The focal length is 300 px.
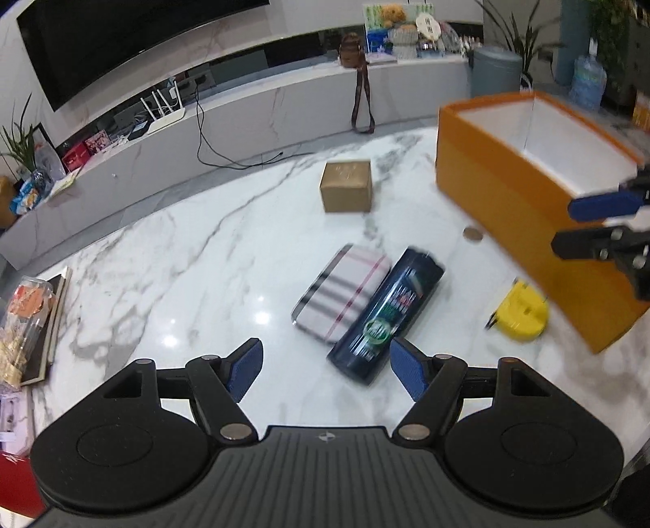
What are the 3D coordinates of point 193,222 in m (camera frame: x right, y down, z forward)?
(-0.197, -0.072, 0.421)

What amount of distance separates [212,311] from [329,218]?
177 mm

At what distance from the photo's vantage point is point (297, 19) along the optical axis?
104.3 centimetres

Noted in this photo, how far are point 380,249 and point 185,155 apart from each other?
1.24 meters

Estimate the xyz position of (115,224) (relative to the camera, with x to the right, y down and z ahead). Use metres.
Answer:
(-1.057, -0.235, 1.250)

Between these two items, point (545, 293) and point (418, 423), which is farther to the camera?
point (545, 293)

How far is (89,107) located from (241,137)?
0.92 metres

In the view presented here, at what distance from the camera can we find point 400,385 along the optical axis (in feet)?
0.76

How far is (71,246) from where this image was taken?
1.26 metres

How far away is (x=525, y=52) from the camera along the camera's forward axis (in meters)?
1.06

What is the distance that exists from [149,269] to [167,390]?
1.188 feet

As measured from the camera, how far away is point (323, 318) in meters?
0.26

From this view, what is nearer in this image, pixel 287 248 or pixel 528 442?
pixel 528 442

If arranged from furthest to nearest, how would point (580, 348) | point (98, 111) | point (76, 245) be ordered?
point (76, 245), point (98, 111), point (580, 348)

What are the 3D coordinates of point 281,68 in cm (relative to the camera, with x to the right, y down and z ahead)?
(-21.7, -100.6, 125.0)

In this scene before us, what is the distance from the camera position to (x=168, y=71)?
3.555 ft

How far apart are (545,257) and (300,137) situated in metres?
1.26

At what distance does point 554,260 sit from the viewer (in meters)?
0.22

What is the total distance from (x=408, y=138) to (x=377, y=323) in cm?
36.4

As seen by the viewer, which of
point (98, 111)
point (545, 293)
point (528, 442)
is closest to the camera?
point (528, 442)

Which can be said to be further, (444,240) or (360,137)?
(360,137)

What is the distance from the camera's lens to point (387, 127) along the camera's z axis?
50.78 inches

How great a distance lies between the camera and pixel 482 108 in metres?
0.30
